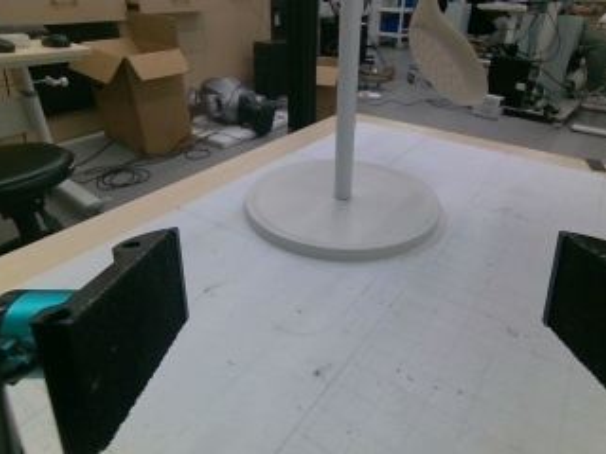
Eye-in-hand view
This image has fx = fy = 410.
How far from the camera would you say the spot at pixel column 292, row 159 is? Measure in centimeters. 58.1cm.
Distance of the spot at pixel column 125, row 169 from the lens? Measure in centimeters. 214.3cm.
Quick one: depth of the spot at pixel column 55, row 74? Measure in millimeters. 2145mm.
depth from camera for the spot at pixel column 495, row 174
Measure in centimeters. 54.1cm.
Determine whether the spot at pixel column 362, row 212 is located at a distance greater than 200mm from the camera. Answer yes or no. Yes.
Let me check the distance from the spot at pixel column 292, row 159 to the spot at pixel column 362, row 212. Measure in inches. 7.7in.
